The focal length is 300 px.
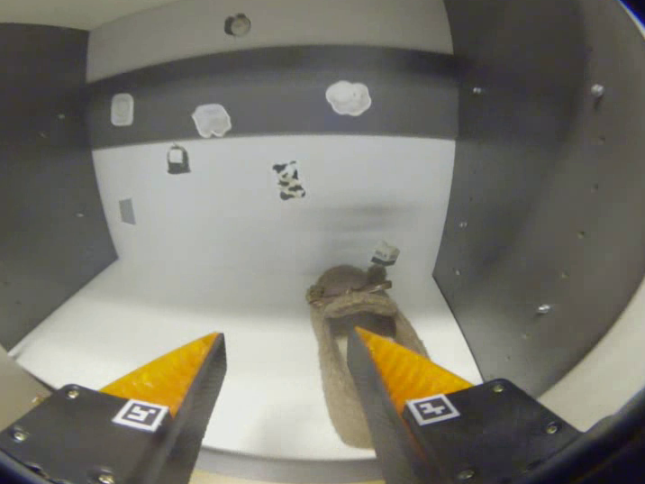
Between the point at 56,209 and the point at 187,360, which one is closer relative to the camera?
the point at 187,360

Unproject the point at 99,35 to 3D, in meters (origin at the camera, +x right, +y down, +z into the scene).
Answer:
(-0.298, -0.321, 0.205)

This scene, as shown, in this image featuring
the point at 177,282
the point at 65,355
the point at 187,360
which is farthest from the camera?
the point at 177,282

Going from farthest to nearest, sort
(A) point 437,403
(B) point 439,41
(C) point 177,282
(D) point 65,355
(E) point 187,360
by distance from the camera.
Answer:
(C) point 177,282 > (B) point 439,41 > (D) point 65,355 > (E) point 187,360 > (A) point 437,403

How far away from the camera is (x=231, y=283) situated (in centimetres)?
36.2

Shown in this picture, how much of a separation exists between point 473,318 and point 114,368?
35.8 cm

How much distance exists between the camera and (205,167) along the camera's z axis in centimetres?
31.4

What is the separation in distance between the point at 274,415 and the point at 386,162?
30.4 centimetres

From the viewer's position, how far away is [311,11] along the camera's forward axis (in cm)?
22.1

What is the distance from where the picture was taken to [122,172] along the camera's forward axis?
314 mm

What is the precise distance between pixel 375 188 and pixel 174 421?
312 mm

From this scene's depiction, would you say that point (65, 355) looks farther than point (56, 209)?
No

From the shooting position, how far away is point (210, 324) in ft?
0.939

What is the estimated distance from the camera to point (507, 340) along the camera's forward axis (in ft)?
0.642

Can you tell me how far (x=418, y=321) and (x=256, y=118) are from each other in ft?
1.027

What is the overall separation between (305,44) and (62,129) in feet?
1.083

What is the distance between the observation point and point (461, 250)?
301 millimetres

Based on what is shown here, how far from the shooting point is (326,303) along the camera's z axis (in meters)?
0.315

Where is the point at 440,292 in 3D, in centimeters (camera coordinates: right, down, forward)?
(15.3, 7.6, 34.9)

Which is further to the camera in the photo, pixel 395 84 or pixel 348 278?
pixel 348 278

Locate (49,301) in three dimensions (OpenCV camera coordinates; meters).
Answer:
(-0.334, 0.099, 0.233)

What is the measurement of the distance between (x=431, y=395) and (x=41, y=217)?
40.6 cm

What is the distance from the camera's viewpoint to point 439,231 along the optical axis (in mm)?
352
